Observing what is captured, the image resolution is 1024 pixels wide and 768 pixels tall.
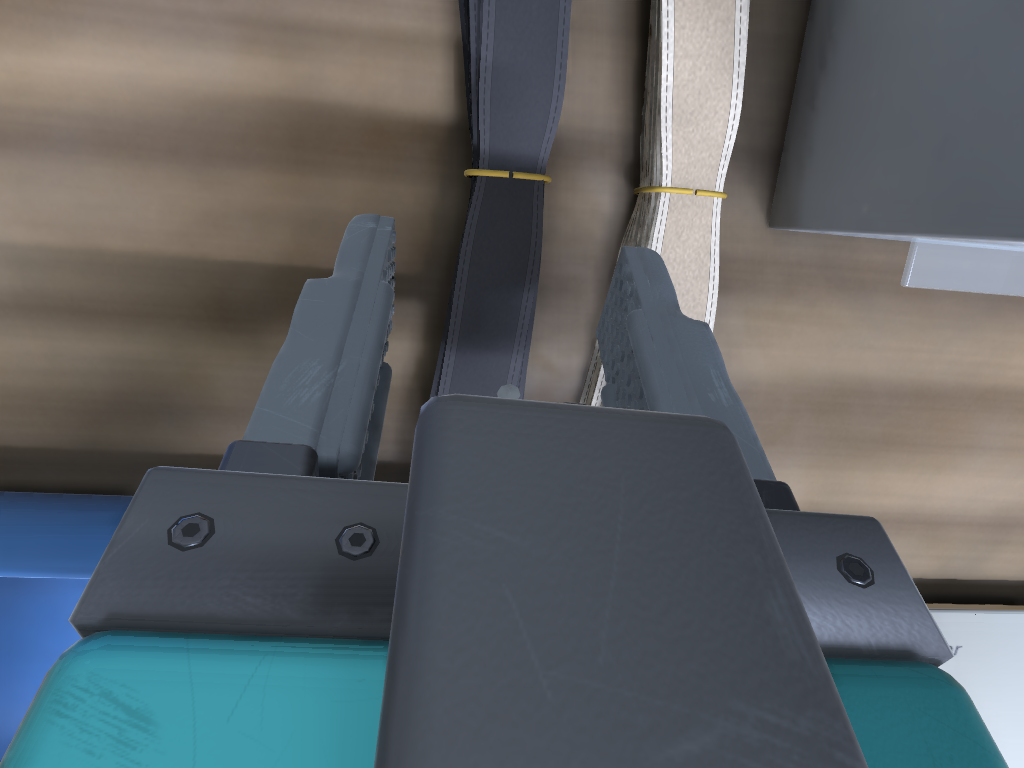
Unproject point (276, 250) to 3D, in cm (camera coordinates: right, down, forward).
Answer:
(-8.5, -4.8, 21.8)

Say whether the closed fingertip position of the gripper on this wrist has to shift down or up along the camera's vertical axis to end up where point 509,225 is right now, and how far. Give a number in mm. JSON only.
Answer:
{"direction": "up", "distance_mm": 24}

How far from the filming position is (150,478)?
7.0cm

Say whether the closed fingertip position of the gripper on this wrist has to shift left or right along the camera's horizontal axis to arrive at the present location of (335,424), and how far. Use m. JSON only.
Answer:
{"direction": "left", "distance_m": 0.025}

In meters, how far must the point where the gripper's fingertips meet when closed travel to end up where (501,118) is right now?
0.062

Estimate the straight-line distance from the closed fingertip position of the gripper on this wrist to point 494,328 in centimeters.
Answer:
4.7

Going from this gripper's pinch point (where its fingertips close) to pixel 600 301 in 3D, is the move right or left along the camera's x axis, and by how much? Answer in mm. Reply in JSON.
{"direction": "right", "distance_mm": 37}

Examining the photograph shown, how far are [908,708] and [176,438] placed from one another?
9.54 inches

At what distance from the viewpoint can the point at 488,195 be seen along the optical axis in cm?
19.3

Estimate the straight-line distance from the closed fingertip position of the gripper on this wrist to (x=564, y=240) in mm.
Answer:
78

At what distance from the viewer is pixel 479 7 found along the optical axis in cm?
18.1

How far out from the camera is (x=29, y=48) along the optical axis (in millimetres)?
194

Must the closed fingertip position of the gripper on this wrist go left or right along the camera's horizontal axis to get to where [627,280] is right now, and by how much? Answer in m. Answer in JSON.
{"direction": "right", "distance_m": 0.030}

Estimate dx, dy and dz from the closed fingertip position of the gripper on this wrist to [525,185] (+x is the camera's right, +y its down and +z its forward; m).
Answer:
(0.007, -0.036, 0.037)

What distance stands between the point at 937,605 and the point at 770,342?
0.147 metres

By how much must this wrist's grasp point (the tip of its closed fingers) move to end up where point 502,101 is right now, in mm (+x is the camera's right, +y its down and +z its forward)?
(-1, -59, 28)

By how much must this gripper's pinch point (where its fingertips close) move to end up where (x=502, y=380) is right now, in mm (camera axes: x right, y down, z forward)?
(-1, 26, 52)

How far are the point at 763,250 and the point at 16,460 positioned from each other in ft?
0.978

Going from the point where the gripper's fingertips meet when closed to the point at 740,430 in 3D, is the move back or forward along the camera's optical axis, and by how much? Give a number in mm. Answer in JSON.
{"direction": "back", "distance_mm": 51}

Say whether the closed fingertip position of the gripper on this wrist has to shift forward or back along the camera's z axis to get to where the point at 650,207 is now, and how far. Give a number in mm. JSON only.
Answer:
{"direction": "forward", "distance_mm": 48}
